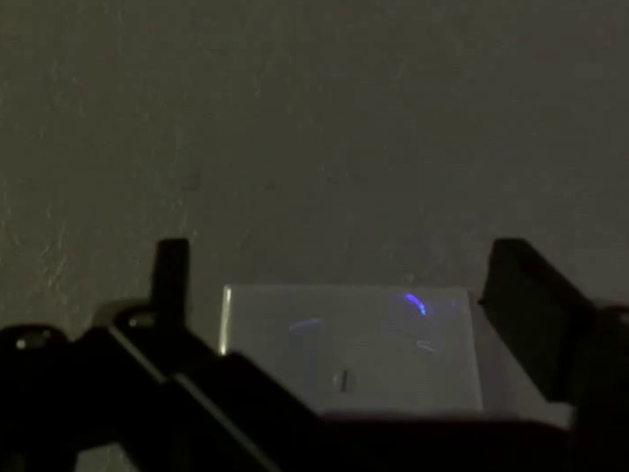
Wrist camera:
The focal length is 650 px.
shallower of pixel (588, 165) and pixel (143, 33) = pixel (588, 165)
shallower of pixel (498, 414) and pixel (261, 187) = pixel (498, 414)
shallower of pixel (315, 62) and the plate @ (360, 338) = plate @ (360, 338)
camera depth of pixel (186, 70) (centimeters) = 27.3
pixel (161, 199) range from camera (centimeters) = 24.4
